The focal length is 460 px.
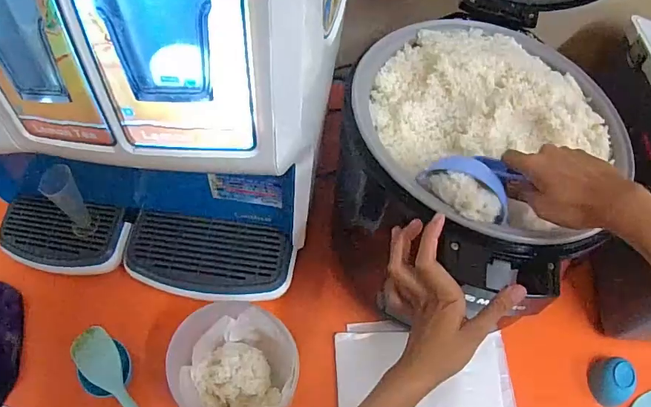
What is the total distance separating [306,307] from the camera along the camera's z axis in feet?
2.196

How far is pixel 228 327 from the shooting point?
0.610 meters

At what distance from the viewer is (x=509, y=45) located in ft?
1.855

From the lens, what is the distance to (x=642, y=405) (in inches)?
23.73

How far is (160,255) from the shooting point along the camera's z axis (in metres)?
0.649

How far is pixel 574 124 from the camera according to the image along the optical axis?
0.477 m

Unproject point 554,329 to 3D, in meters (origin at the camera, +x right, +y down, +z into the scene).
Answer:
(0.391, 0.209, 0.690)

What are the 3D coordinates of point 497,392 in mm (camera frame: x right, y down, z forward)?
(266, 291, 630)

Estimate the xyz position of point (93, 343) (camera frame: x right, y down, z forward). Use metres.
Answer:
(-0.348, 0.196, 0.591)

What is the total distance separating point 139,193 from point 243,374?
320 millimetres

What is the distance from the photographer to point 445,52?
1.746 ft

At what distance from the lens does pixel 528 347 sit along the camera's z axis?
668mm

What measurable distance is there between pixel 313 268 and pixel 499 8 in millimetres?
490

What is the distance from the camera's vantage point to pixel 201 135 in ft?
1.141
